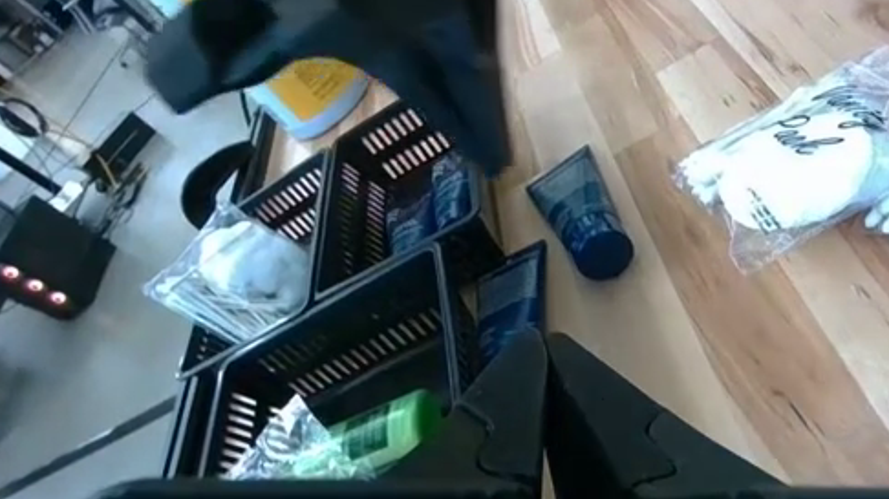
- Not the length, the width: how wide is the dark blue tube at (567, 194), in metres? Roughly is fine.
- 0.03 m, roughly.
